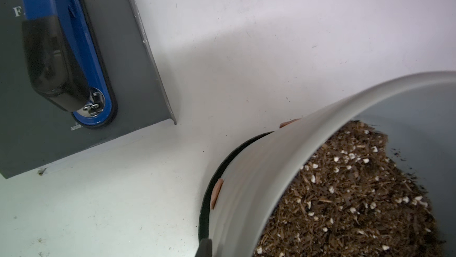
Prompt: Can you tell how far the soil is from the camera? Answer in centimeters. Tell me briefly.
Response: That's 13.5 centimeters.

Prompt: For the soil, give the up-or-down offset from the gripper's boresight in the wrist image. Answer in centimeters. Tell me briefly.
Response: 3.8 centimeters down.

Prompt: From the jaws, how far left or right is the soil? Answer in centimeters. Tell me briefly.
Response: Around 9.7 centimeters right.

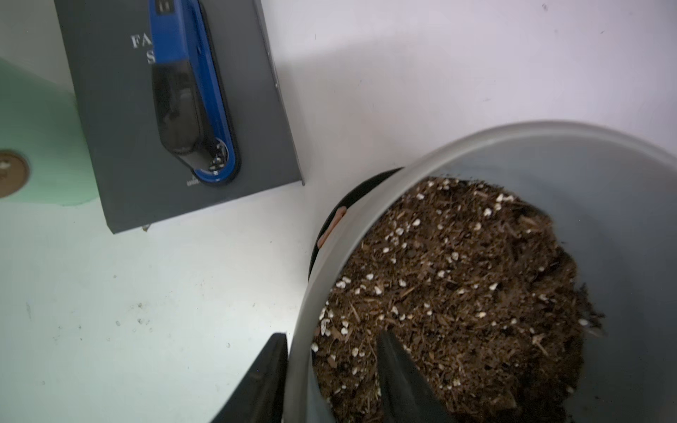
Prompt: Can you tell how far the blue stapler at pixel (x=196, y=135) is from the camera? Answer in centimeters. Tell me briefly.
Response: That's 15.4 centimeters.

Prompt: For the blue stapler, give the up-or-down offset from the gripper's boresight in the wrist image. Answer in centimeters. Tell me briefly.
Response: 5.8 centimeters up.

Prompt: From the jaws, how far left or right is the soil? Answer in centimeters. Tell me briefly.
Response: Around 7.8 centimeters right.

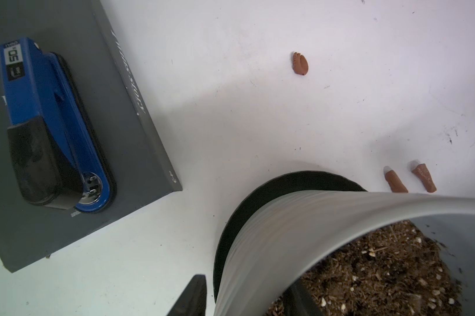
Prompt: Can you tell how far the blue stapler is from the camera? Answer in centimeters. Tell me briefly.
Response: That's 14.6 centimeters.

Prompt: For the blue stapler, give the up-or-down offset from the gripper's boresight in the wrist image. Answer in centimeters. Tell me briefly.
Response: 2.3 centimeters up.

Prompt: From the jaws, how far left or right is the blue stapler? Answer in centimeters. Tell me briefly.
Response: Around 13.7 centimeters left.

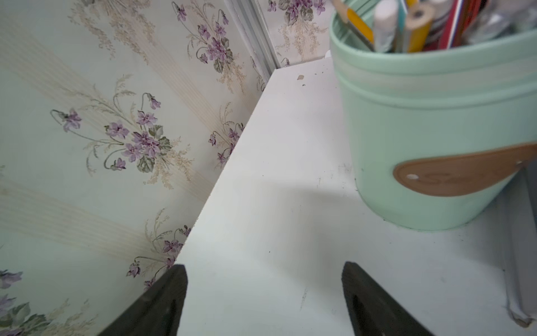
Prompt: Can you tell how far the mint green cup is from the camera? Answer in centimeters. Tell me briefly.
Response: That's 7.2 centimeters.

Prompt: For the mint green cup, give the up-or-down offset from the gripper's boresight in the wrist image. Answer in centimeters. Tell me briefly.
Response: 7.5 centimeters up.

Prompt: From the jaws, how far left or right is the mint green cup? Answer in centimeters. Tell me briefly.
Response: Around 6.4 centimeters right.

